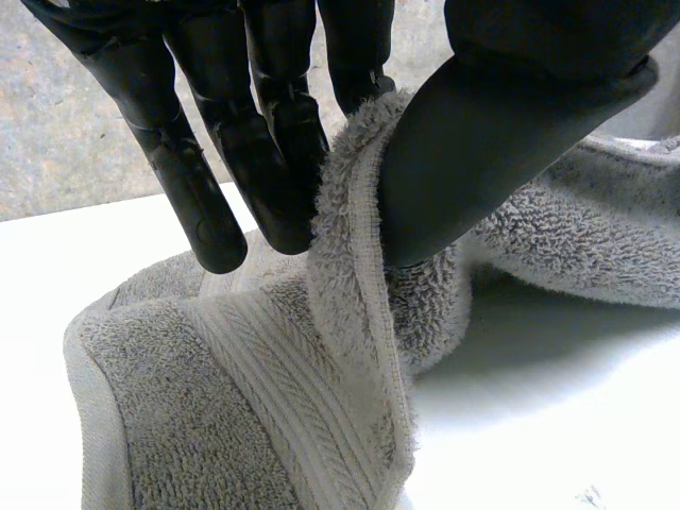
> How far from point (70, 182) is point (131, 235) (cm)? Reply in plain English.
distance from point (131, 235) to point (70, 182) is roughly 17.9 cm
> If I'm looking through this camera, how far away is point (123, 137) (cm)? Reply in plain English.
In this image, the depth of point (123, 137) is roughly 62.2 cm.
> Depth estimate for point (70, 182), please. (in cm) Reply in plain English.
The distance between the camera and point (70, 182) comes out to 61.4 cm.
